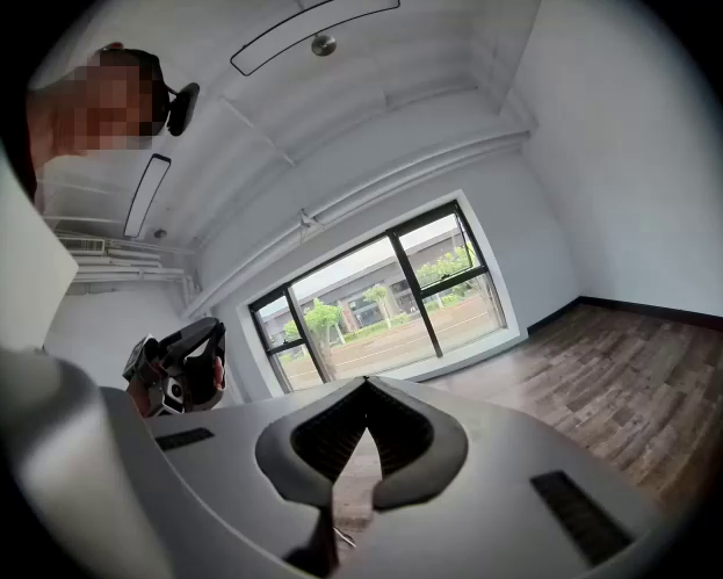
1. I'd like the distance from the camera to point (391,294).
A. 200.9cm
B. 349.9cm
A.
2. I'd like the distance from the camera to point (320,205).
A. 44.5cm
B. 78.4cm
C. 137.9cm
C.
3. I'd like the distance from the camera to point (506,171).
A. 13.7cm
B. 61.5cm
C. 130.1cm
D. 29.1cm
C.
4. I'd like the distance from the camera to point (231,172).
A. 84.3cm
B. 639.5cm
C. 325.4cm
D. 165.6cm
D.
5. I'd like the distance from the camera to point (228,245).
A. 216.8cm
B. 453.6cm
A.
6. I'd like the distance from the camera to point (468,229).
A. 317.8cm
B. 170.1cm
B.
